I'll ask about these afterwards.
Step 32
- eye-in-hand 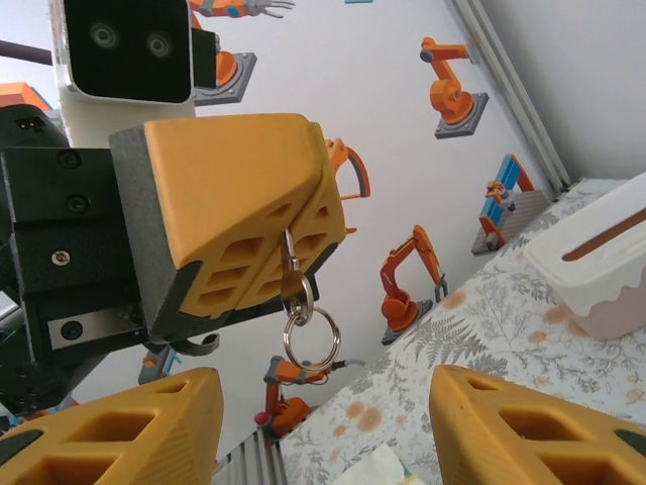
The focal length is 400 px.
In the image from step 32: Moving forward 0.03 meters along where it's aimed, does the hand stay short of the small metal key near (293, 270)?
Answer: Nope.
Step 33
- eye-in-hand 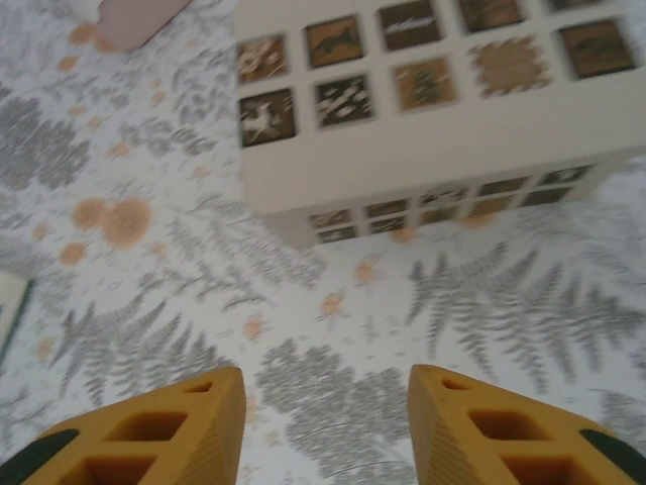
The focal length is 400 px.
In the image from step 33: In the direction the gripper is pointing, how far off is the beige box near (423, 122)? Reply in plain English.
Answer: Estimated 0.176 meters.
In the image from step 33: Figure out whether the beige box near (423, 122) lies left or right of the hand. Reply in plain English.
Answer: Going by the photo, right.
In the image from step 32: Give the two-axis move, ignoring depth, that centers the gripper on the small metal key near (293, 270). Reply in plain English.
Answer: I'd say 0.008 meters left and 0.022 meters up.
